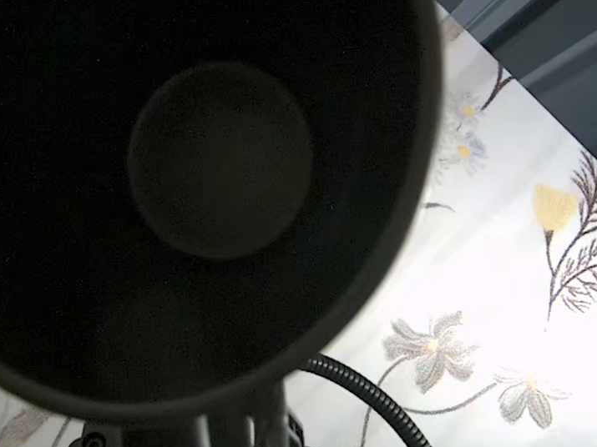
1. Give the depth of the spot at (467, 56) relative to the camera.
Around 85.0 cm.
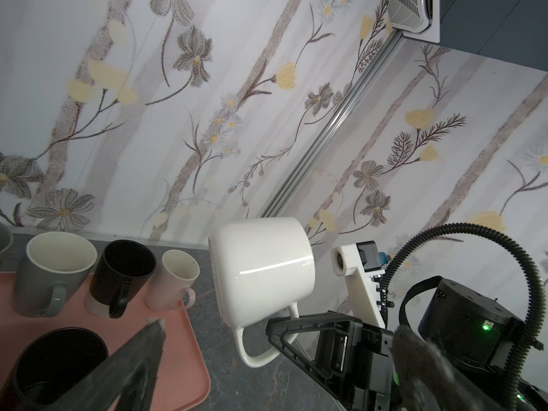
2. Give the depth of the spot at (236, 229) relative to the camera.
Around 20.4 cm.
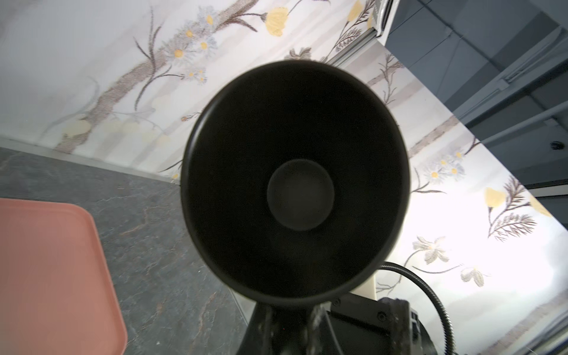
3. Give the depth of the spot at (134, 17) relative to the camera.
Around 35.9 cm.
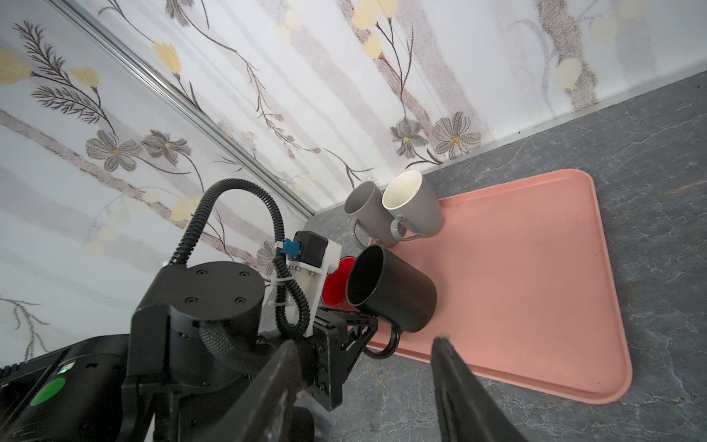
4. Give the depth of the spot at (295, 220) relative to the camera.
Around 92.8 cm.
